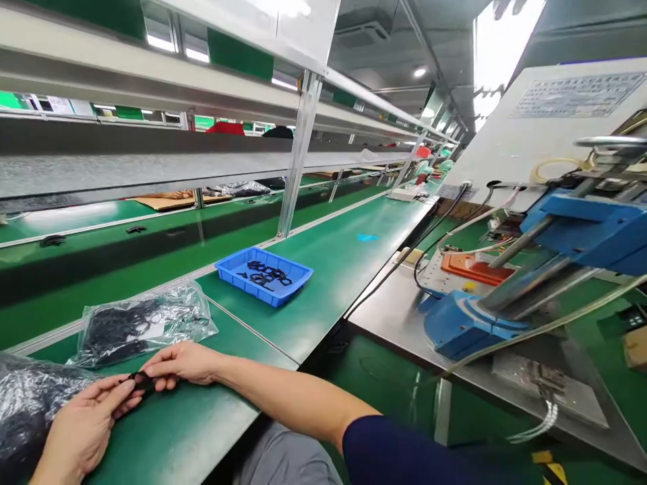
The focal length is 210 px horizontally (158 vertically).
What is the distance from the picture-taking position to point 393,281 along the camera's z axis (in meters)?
0.898

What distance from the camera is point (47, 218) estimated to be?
0.667m

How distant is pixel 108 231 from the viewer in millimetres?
674

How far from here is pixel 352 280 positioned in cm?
82.7

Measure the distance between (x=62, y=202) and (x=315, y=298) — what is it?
640 millimetres

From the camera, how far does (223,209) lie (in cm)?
124.9

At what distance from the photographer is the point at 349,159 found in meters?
1.363

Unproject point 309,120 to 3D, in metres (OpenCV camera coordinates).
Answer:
(-0.045, -0.484, 0.647)

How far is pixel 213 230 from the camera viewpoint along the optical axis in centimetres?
125.4

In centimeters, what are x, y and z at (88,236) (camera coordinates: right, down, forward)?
(-92.5, -3.2, 62.3)

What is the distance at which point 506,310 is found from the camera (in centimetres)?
55.4

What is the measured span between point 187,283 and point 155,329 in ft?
0.512

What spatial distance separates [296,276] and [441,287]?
1.316ft

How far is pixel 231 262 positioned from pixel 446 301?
1.973 feet

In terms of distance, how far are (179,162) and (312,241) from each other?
2.269 ft

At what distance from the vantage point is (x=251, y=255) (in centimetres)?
69.5

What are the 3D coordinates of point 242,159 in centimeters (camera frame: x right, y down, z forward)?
(-25.4, -35.4, 63.1)
